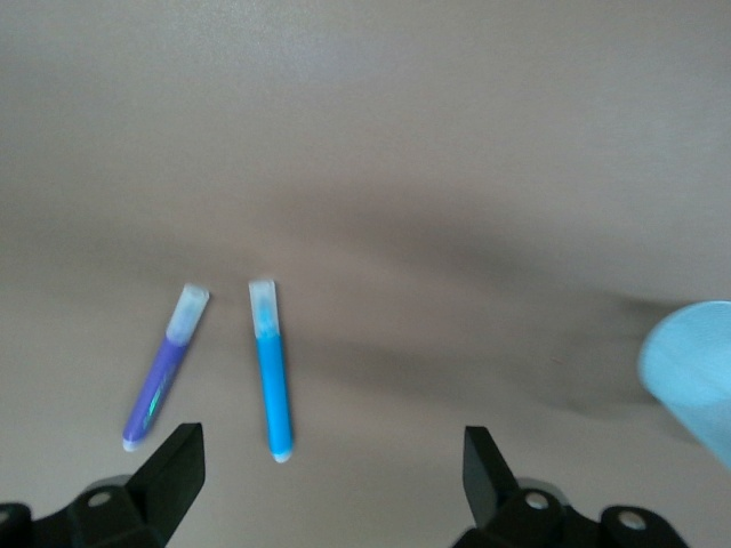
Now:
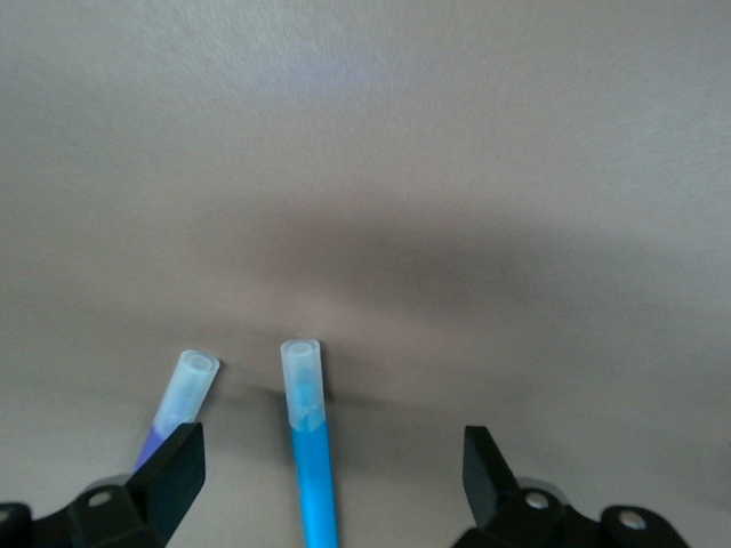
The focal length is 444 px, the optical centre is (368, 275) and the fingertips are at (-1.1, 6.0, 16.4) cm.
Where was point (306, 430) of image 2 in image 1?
[266, 339]
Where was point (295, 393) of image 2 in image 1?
[257, 316]
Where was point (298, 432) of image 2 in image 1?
[261, 339]
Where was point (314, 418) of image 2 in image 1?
[271, 331]
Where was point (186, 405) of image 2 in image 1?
[187, 321]
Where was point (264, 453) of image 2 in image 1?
[242, 353]
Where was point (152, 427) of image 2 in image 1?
[165, 336]
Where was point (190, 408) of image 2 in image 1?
[189, 323]
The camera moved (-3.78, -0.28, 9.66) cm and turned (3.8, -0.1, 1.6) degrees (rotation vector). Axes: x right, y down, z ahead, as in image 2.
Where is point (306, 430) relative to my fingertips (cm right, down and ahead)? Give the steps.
In image 1: (266, 339)
Lens distortion: small
With the camera's turn undone = (266, 339) rotated by (-3.8, 0.1, -1.6) degrees = (268, 372)
Disparity in y = 372 − 430 = -58 px
Pixels from centre = 372 − 275 = 97 px
Depth = (focal length × move down − pixels from centre × move ahead) / disparity = (444 × (-0.28) − 97 × 9.66) / (-58) = (-124.32 − 937.02) / (-58) = -1061.34 / (-58) = 18.3 cm
Right of the camera = (x − centre x) × depth / focal length = (306 − 368) × 18.3 / 444 = -2.6 cm
Down from the camera = (y − centre y) × depth / focal length = (430 − 275) × 18.3 / 444 = 6.4 cm
Offset = (right, down, depth) − fingertips = (-2.6, 6.4, 18.3) − (-1.1, 6.0, 16.4) = (-1.5, 0.4, 1.9) cm
If I closed now, would that point be between the fingertips? no
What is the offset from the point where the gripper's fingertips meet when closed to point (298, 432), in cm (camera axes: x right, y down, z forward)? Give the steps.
In image 1: (261, 339)
Lens distortion: small
With the camera's turn undone = (261, 339) rotated by (-3.8, 0.1, -1.6) degrees = (263, 372)
Disparity in y = 372 − 432 = -60 px
Pixels from centre = 372 − 275 = 97 px
Depth = (focal length × move down − pixels from centre × move ahead) / disparity = (444 × (-0.28) − 97 × 9.66) / (-60) = (-124.32 − 937.02) / (-60) = -1061.34 / (-60) = 17.7 cm
Right of the camera = (x − centre x) × depth / focal length = (298 − 368) × 17.7 / 444 = -2.8 cm
Down from the camera = (y − centre y) × depth / focal length = (432 − 275) × 17.7 / 444 = 6.3 cm
Offset = (right, down, depth) − fingertips = (-2.8, 6.3, 17.7) − (-1.1, 6.0, 16.4) = (-1.7, 0.3, 1.3) cm
If I closed now, would that point be between the fingertips? maybe
